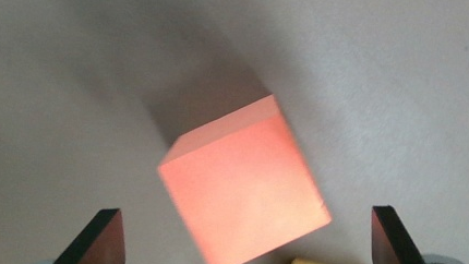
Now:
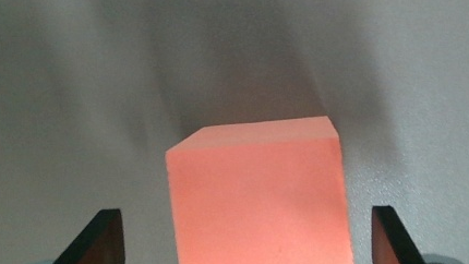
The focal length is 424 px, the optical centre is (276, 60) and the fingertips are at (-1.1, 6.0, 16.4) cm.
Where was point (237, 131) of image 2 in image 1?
[207, 131]
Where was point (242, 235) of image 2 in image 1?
[234, 204]
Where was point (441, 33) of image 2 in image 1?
[337, 1]
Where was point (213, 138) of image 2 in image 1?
[191, 143]
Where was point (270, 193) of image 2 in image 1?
[243, 168]
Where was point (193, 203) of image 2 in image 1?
[191, 195]
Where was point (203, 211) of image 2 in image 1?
[200, 198]
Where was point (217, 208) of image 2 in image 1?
[210, 193]
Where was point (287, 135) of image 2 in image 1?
[244, 123]
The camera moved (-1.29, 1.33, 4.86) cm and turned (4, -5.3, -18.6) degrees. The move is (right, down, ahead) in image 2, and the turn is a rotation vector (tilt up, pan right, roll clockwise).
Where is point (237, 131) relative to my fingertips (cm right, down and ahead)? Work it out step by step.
In image 1: (207, 131)
Lens distortion: small
Without the rotation = (207, 131) rotated by (-4, 5.3, 18.6) degrees = (222, 141)
Shift in x = 222 − 237 = -15 px
Pixels from centre = 222 − 276 = -54 px
Depth = (focal length × move right − pixels from centre × move ahead) ÷ shift = (424 × (-1.29) − (-54) × 4.86) ÷ (-15) = (-546.96 − (-262.44)) ÷ (-15) = -284.52 ÷ (-15) = 19.0 cm
Right of the camera = (x − centre x) × depth ÷ focal length = (237 − 276) × 19.0 ÷ 424 = -1.7 cm
Down from the camera = (y − centre y) × depth ÷ focal length = (131 − 60) × 19.0 ÷ 424 = 3.2 cm
From the fingertips = (right, down, depth) − fingertips = (-1.7, 3.2, 19.0) − (-1.1, 6.0, 16.4) = (-0.6, -2.8, 2.6) cm
Is that point where the fingertips would close? no
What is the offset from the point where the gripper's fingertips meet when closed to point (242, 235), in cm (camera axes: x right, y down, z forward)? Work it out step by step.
In image 1: (234, 204)
Lens distortion: small
Without the rotation = (234, 204) rotated by (-4, 5.3, 18.6) degrees = (223, 221)
Shift in x = 223 − 242 = -19 px
Pixels from centre = 223 − 276 = -53 px
Depth = (focal length × move right − pixels from centre × move ahead) ÷ shift = (424 × (-1.29) − (-53) × 4.86) ÷ (-19) = (-546.96 − (-257.58)) ÷ (-19) = -289.38 ÷ (-19) = 15.2 cm
Right of the camera = (x − centre x) × depth ÷ focal length = (242 − 276) × 15.2 ÷ 424 = -1.2 cm
Down from the camera = (y − centre y) × depth ÷ focal length = (235 − 60) × 15.2 ÷ 424 = 6.3 cm
From the fingertips = (right, down, depth) − fingertips = (-1.2, 6.3, 15.2) − (-1.1, 6.0, 16.4) = (-0.1, 0.3, -1.2) cm
Is that point where the fingertips would close? yes
